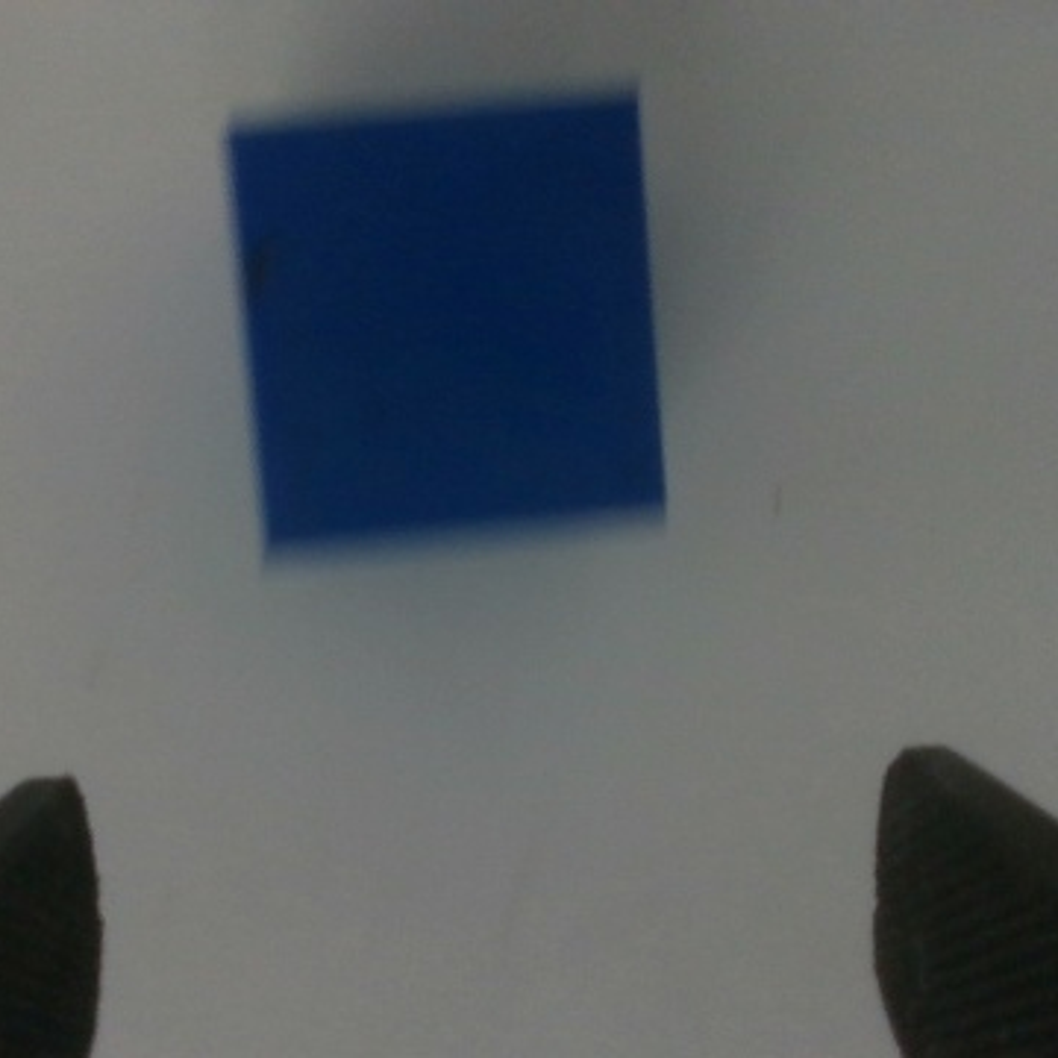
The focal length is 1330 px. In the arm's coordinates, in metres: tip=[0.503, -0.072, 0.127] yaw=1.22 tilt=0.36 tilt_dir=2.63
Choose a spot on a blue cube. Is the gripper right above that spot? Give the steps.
Blue cube: at (442, 233)
Spot straight below the gripper: (454, 690)
Error right in the picture ≈ 0.000 m
Error up in the picture ≈ 0.065 m
Picture right, in the arm's axes = (cos(yaw), sin(yaw)) = (cos(1.22), sin(1.22)) = (0.344, 0.939)
Picture up, in the arm's axes = (-sin(yaw), cos(yaw)) = (-0.939, 0.344)
Move = error right · picture right + error up · picture up = 0.000 · (0.344, 0.939) + 0.065 · (-0.939, 0.344) = (-0.061, 0.022) m
Goal = tip + move = (0.503, -0.072) + (-0.061, 0.022) = (0.442, -0.050) m
Length of the move = √((-0.061)² + 0.022²) = 0.065 m
Lined up (within 0.02 m)? 0.065 ≥ 0.02, so no
